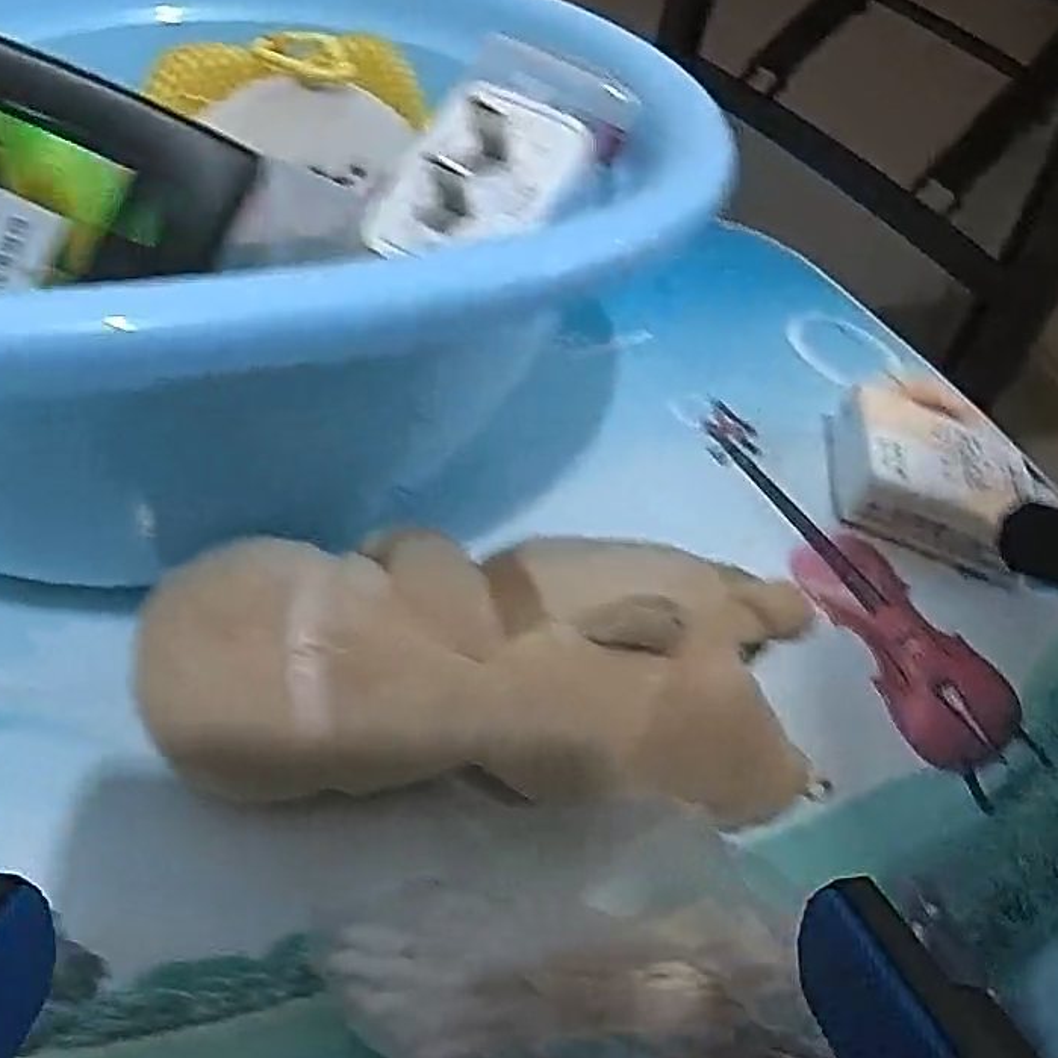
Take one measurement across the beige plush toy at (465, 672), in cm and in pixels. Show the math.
True size ≈ 10.1 cm
Edge pixels: (135, 656), (758, 687)
Size in the image = √((758 − 135)² + (687 − 656)²) = 624 px
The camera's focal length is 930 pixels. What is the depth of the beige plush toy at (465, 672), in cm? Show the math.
Distance from the camera = focal length × true size ÷ size in the image = 930 × 10.1 ÷ 624 = 15.1 cm
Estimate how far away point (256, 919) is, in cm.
15.2
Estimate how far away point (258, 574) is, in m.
0.143
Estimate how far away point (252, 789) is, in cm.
14.8
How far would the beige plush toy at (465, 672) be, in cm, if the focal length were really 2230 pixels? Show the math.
Distance from the camera = focal length × true size ÷ size in the image = 2230 × 10.1 ÷ 624 = 36.1 cm
